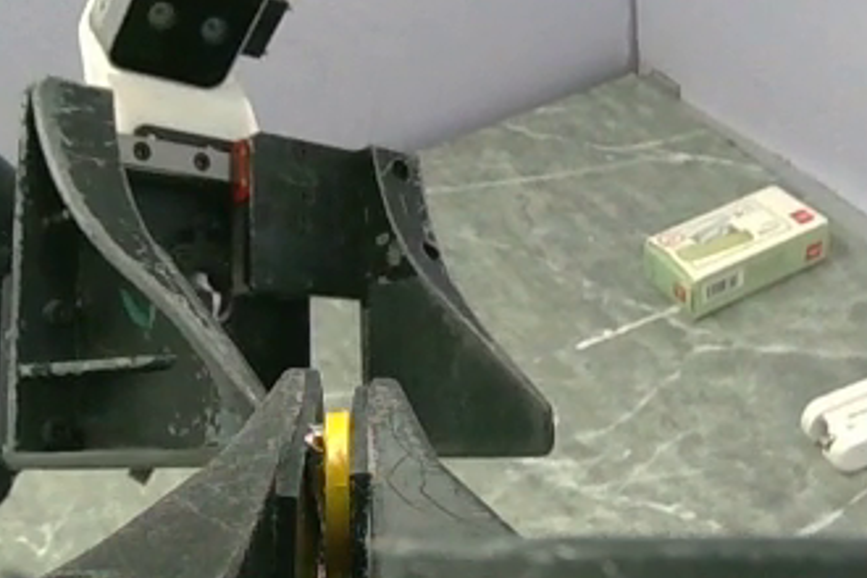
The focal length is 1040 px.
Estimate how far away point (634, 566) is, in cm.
3.5
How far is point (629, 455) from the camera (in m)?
0.611
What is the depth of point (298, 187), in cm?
32.3
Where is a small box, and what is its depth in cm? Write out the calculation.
Location: (752, 243)
Endpoints: (657, 285), (820, 214)
Size in pixels = √((820 - 657)² + (285 - 214)²) = 178 px
Physical size ≈ 12.0 cm
Depth = focal length · physical size / size in pixels = 1040 · 12.0 / 178 = 70.1 cm
